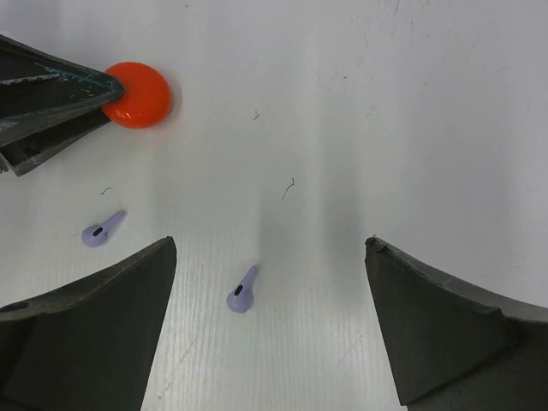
As for the point at (x=488, y=342) and the point at (x=95, y=67), the farther away is the point at (x=95, y=67).
Of the point at (x=398, y=181) and the point at (x=38, y=328), the one nearer the lens is the point at (x=38, y=328).
In camera coordinates, the point at (x=498, y=178) has a depth of 0.229 meters.
The point at (x=446, y=263) has a depth from the camera of 0.225 meters.
Seen from the camera, the point at (x=126, y=66) lies at a depth of 0.236 meters.
Measured in 3D, the distance from the point at (x=488, y=342) to the point at (x=126, y=66) is 0.259 meters.
The real-world distance between the point at (x=398, y=181) and the point at (x=446, y=263) is approximately 0.064 meters.
The point at (x=38, y=328) and the point at (x=498, y=178) sit about 0.264 meters from each other.
